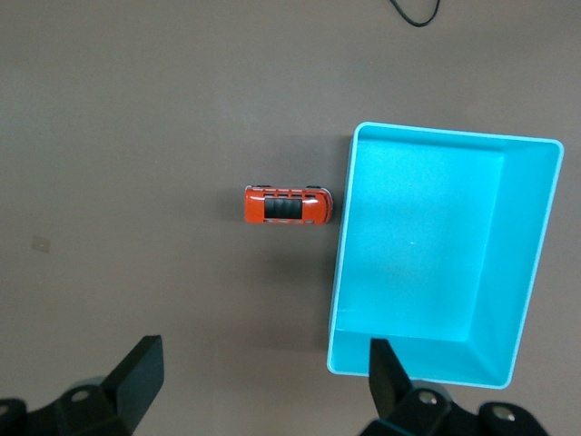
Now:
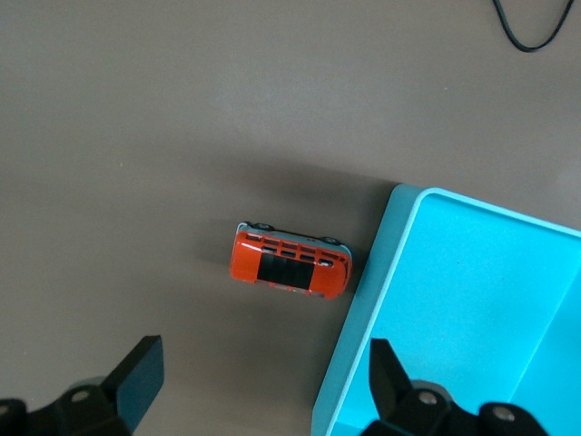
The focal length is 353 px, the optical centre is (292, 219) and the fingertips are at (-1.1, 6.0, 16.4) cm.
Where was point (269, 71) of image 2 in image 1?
[247, 76]
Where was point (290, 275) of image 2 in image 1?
[287, 211]
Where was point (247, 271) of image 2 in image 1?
[256, 214]
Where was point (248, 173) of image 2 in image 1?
[245, 150]
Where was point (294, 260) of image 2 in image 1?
[287, 199]
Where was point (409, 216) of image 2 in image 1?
[353, 146]
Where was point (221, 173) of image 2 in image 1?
[226, 154]
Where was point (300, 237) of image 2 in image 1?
[290, 187]
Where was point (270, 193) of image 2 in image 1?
[264, 161]
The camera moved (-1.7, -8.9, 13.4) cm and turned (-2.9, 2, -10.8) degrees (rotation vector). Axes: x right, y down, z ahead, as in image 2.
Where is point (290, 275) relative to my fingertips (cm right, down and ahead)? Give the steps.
Same point in image 1: (287, 211)
Lens distortion: small
With the camera's turn undone = (287, 211) rotated by (2.9, -2, 10.8) degrees = (278, 191)
Disparity in y = 191 − 275 = -84 px
Pixels from centre = 191 − 219 = -28 px
Depth = (focal length × move down − pixels from centre × move ahead) ÷ disparity = (353 × (-8.9) − (-28) × 13.4) ÷ (-84) = (-3141.7 − (-375.2)) ÷ (-84) = -2766.5 ÷ (-84) = 32.9 cm
Right of the camera = (x − centre x) × depth ÷ focal length = (290 − 292) × 32.9 ÷ 353 = -0.2 cm
Down from the camera = (y − centre y) × depth ÷ focal length = (275 − 219) × 32.9 ÷ 353 = 5.2 cm
From the fingertips = (right, down, depth) − fingertips = (-0.2, 5.2, 32.9) − (-1.1, 6.0, 16.4) = (0.9, -0.8, 16.5) cm
Is that point where the fingertips would close? no
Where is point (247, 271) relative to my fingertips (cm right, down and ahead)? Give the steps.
Same point in image 1: (256, 214)
Lens distortion: small
With the camera's turn undone = (256, 214) rotated by (2.9, -2, 10.8) degrees = (247, 188)
Disparity in y = 188 − 271 = -83 px
Pixels from centre = 188 − 219 = -31 px
Depth = (focal length × move down − pixels from centre × move ahead) ÷ disparity = (353 × (-8.9) − (-31) × 13.4) ÷ (-83) = (-3141.7 − (-415.4)) ÷ (-83) = -2726.3 ÷ (-83) = 32.8 cm
Right of the camera = (x − centre x) × depth ÷ focal length = (247 − 292) × 32.8 ÷ 353 = -4.2 cm
Down from the camera = (y − centre y) × depth ÷ focal length = (271 − 219) × 32.8 ÷ 353 = 4.8 cm
From the fingertips = (right, down, depth) − fingertips = (-4.2, 4.8, 32.8) − (-1.1, 6.0, 16.4) = (-3.1, -1.2, 16.4) cm
Is that point where the fingertips would close? no
